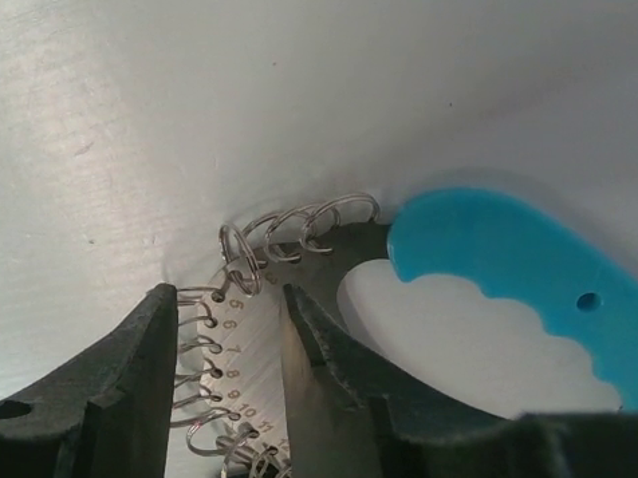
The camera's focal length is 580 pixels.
The vector from the surface at 442,146 to the surface at 585,216 has a length of 1.8 inches.
The camera is separated from the surface at 585,216 by 6.6 inches.
From the camera's viewpoint, the farther of the surface at 256,279 and the surface at 266,411 is the surface at 266,411.
Weighing the surface at 567,392 against the surface at 442,146 for camera distance, the nearer is the surface at 442,146.
From the viewpoint of this photo, the surface at 393,190 is 6.4 inches away.
In this image, the depth of the surface at 619,233 is roughly 6.7 inches.
